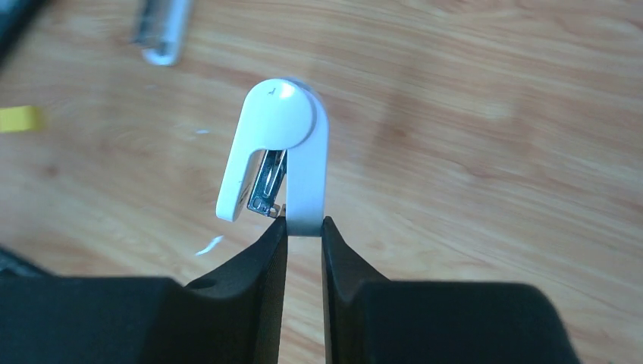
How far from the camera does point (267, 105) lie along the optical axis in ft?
0.39

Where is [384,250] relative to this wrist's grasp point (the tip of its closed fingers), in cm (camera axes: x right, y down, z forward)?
(5.8, 3.7, 11.1)

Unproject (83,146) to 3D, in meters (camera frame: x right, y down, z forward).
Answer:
(-0.247, -0.035, 0.340)

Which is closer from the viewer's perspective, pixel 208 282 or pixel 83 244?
pixel 208 282

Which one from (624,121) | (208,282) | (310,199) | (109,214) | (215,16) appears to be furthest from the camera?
(109,214)

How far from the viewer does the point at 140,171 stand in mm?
322

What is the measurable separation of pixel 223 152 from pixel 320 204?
0.609ft

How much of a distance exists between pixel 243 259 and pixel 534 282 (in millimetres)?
230

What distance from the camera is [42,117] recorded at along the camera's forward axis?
35.2 cm

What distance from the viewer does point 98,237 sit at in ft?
1.14

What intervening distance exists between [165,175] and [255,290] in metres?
0.28

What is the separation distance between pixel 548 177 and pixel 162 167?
32.2 cm

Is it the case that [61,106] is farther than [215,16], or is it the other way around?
[61,106]

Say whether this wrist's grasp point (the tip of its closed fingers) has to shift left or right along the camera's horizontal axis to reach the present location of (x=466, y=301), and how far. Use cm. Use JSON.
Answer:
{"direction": "right", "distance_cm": 2.1}

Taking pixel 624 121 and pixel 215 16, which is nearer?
pixel 624 121

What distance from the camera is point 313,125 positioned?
0.12 meters

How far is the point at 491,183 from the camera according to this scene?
0.23 metres

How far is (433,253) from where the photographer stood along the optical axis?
250 millimetres

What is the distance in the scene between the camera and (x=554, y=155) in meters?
0.22

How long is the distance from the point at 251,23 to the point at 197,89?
76 mm

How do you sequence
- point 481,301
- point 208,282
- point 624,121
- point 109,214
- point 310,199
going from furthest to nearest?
point 109,214 → point 624,121 → point 310,199 → point 208,282 → point 481,301

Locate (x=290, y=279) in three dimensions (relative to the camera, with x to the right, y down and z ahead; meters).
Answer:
(-0.025, 0.087, 0.286)

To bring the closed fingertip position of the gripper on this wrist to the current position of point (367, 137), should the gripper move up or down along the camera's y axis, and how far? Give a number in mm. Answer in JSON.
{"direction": "up", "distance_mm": 53}

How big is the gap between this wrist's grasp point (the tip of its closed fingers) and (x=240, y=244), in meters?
0.17

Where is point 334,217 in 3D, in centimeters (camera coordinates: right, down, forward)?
(1.3, 3.1, 26.9)

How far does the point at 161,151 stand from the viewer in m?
0.31

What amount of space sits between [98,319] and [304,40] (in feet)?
0.87
